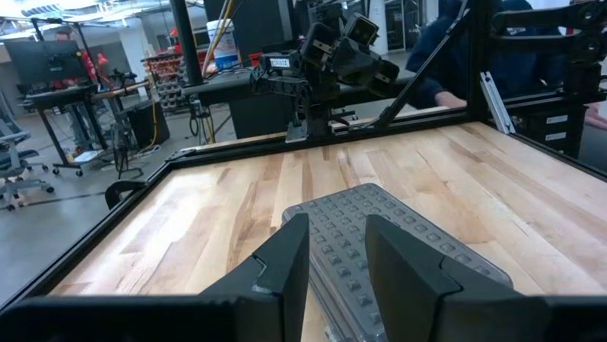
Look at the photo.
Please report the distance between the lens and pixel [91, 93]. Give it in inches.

About 146.9in

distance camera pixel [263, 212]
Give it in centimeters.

About 51.2cm

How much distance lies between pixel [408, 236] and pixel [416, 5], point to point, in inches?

About 197.5in

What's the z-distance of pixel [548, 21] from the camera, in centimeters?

About 65.8cm

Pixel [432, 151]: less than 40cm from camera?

Nope

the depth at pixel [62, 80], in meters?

About 3.682m

